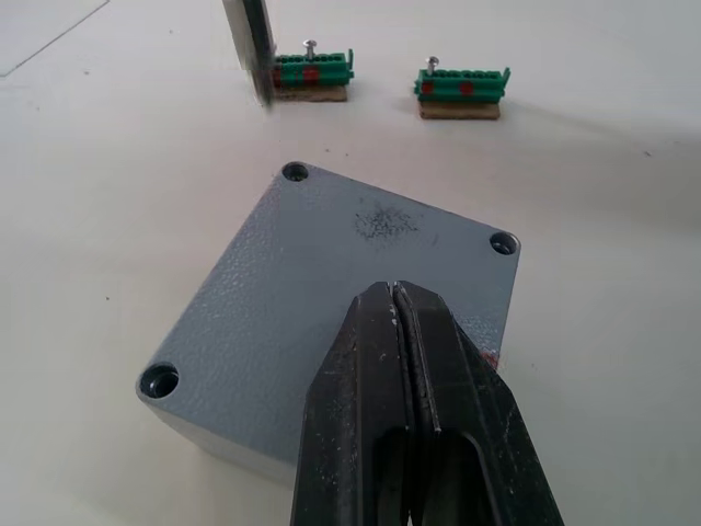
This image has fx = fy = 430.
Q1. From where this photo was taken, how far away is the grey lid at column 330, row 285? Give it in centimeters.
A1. 10.7 centimeters

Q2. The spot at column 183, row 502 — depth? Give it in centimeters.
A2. 12.7 centimeters

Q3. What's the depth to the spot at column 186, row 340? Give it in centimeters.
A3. 9.6 centimeters

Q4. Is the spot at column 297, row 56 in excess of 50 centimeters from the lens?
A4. nope

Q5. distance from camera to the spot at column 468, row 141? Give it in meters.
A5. 0.222 meters

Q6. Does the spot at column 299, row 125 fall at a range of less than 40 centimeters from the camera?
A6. yep

